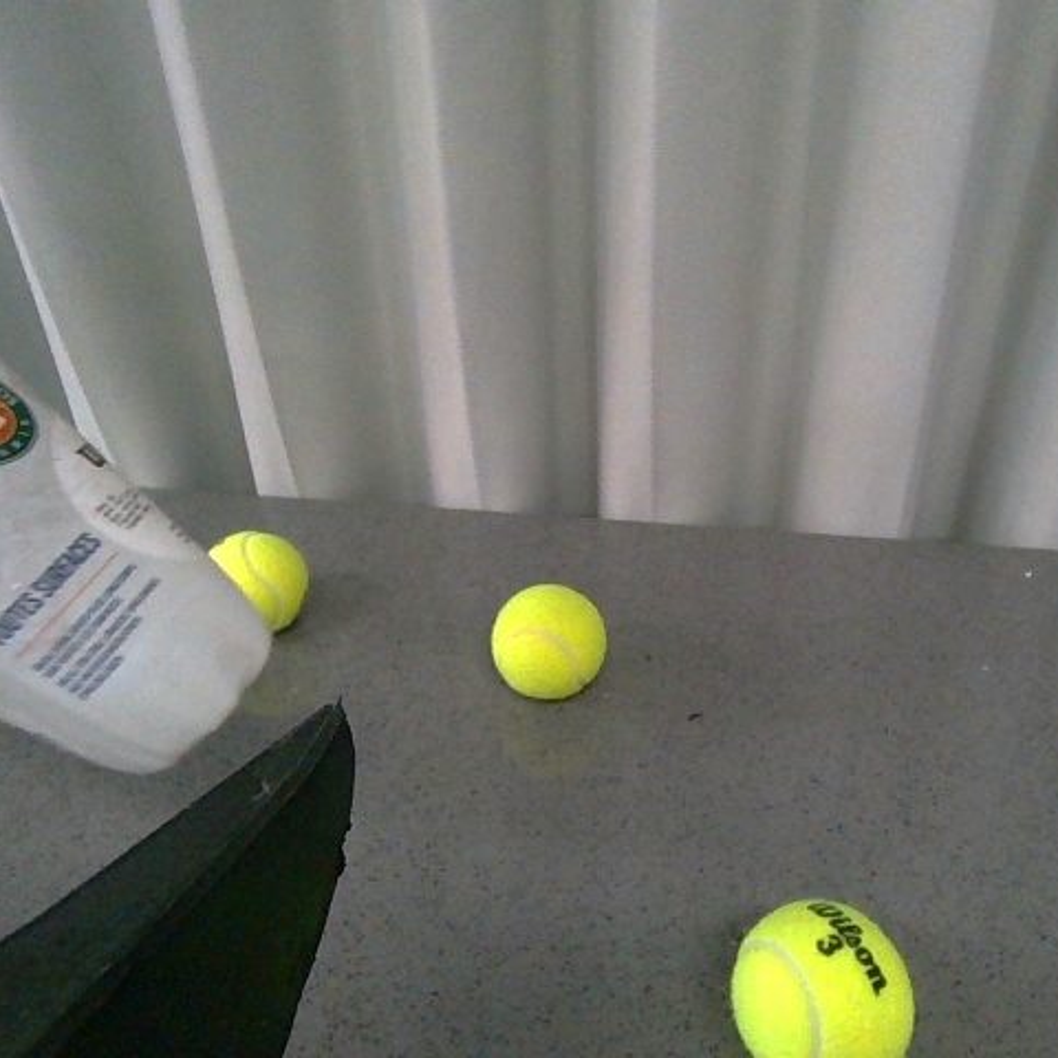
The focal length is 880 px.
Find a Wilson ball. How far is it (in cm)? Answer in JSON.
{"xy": [821, 975], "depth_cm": 29.9}
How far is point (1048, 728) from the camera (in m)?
0.512
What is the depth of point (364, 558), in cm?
65.2
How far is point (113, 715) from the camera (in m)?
0.328
